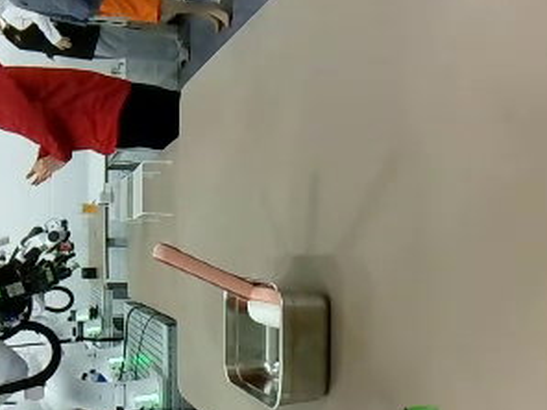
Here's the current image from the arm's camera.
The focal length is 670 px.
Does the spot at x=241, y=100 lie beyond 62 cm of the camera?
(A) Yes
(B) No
(A)
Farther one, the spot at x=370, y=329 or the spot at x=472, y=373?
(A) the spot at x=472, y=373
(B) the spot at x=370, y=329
(B)
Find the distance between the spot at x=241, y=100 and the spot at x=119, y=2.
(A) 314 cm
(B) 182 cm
(A)
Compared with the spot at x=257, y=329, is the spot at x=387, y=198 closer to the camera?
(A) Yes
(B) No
(A)
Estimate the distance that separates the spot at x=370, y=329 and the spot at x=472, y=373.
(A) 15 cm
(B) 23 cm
(A)
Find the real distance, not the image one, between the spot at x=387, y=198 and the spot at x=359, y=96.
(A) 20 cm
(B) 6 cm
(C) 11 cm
(C)
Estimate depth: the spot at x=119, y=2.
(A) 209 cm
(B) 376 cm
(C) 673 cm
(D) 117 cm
(B)
